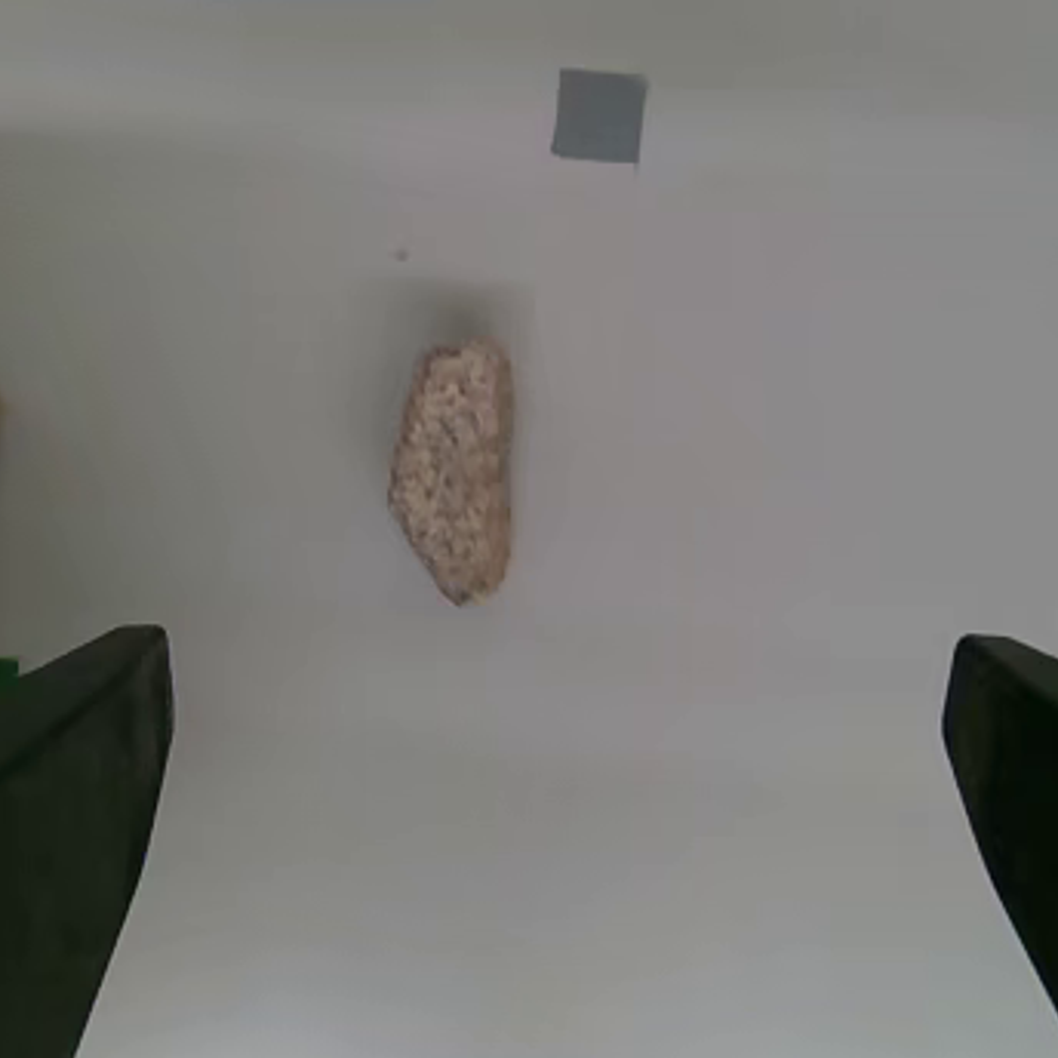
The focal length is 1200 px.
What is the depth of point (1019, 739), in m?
0.093
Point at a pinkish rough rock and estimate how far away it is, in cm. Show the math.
Location: (453, 450)
Edge pixels: (447, 597), (453, 348)
Size in pixels = √((453 − 447)² + (597 − 348)²) = 249 px
Real size ≈ 6.5 cm
Depth = focal length × real size ÷ size in pixels = 1200 × 6.5 ÷ 249 = 31.3 cm
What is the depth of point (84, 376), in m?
0.337
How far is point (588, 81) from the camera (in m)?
0.335
